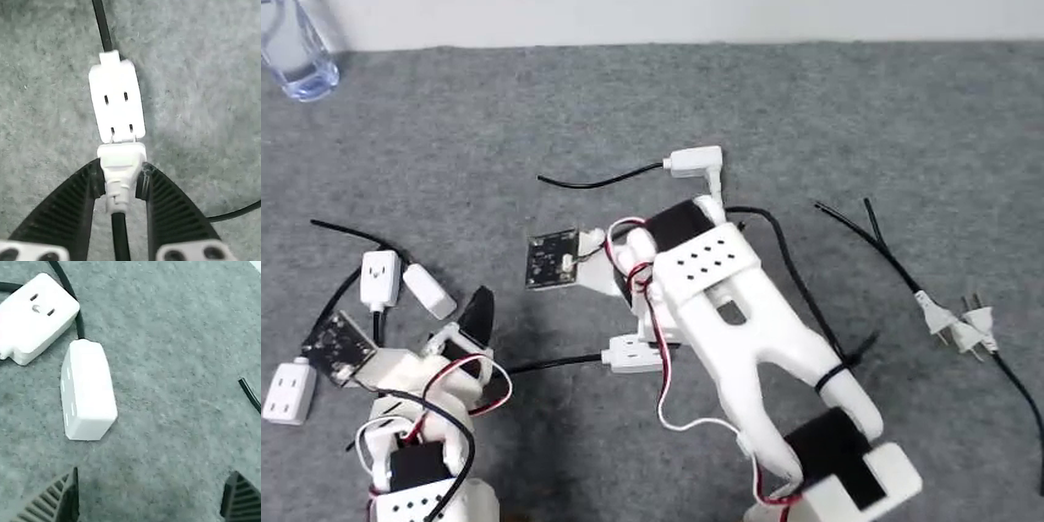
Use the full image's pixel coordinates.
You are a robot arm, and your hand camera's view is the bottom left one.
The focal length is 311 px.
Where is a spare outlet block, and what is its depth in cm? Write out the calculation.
Pixel: (88, 392)
Opposite edges: (81, 339), (93, 440)
Size in the image = √((93 - 81)² + (440 - 339)²) = 102 px
Physical size ≈ 5.6 cm
Depth = focal length × physical size / size in the image = 311 × 5.6 / 102 = 17.1 cm
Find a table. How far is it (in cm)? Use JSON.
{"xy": [182, 362], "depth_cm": 24.5}
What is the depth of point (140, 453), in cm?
19.5
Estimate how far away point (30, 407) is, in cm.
17.2
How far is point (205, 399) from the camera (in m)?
0.242
